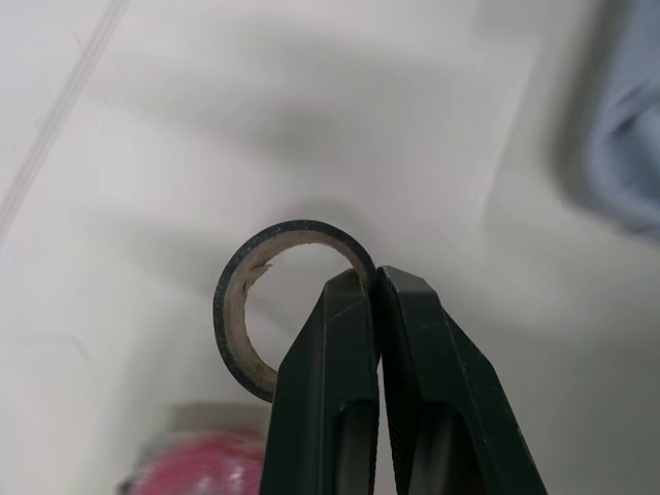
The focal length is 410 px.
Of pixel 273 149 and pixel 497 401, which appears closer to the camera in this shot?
pixel 497 401

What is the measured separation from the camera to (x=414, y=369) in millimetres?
62

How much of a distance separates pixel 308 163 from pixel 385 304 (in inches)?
3.01

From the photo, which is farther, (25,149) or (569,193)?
(25,149)

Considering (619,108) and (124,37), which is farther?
(124,37)

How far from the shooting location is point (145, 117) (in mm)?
155

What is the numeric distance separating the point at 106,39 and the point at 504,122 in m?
0.16

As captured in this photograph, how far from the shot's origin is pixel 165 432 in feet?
0.42

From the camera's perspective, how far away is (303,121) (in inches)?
5.85

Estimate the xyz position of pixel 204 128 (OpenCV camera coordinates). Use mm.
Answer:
(-47, -45, 151)

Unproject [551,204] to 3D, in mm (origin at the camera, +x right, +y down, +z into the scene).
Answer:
(74, -14, 134)

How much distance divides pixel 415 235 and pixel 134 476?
11.8cm

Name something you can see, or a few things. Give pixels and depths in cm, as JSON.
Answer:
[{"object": "black tape roll", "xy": [234, 308], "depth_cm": 12.0}]

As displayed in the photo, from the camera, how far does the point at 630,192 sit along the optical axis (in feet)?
0.41

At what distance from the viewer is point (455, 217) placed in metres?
0.14

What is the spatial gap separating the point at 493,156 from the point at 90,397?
0.521 ft

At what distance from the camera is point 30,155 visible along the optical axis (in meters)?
0.15

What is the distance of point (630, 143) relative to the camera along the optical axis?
0.423ft
